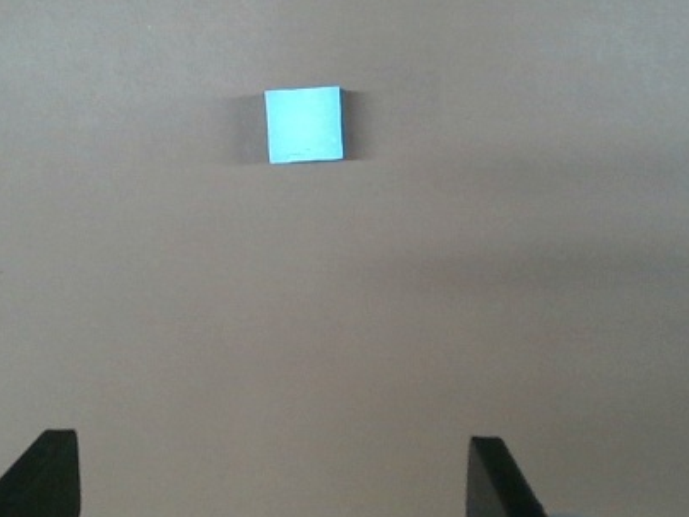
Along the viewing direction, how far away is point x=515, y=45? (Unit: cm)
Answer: 58.3 centimetres
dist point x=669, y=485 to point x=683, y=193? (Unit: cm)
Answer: 29.3 centimetres
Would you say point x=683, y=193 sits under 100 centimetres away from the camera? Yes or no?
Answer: yes
